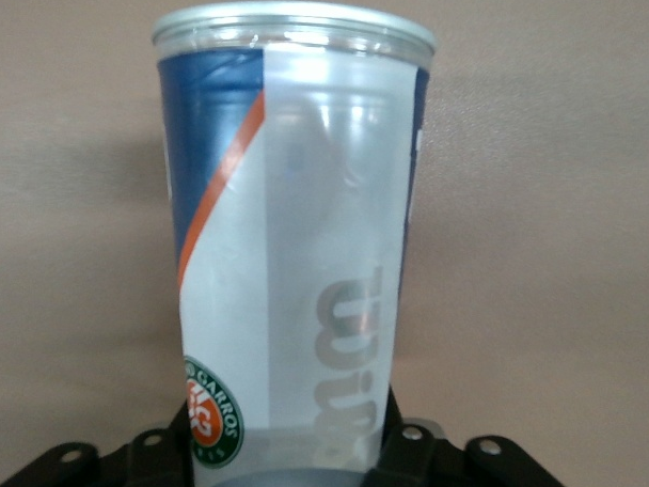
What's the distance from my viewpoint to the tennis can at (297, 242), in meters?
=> Somewhere near 0.092 m.
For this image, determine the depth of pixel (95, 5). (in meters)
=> Roughly 0.182 m.
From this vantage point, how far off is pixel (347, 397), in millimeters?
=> 105 mm or so.
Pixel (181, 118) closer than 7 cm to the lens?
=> No.
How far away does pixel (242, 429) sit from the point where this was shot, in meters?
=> It's 0.103 m away.
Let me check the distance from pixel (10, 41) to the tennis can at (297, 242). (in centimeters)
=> I get 19.1 cm.
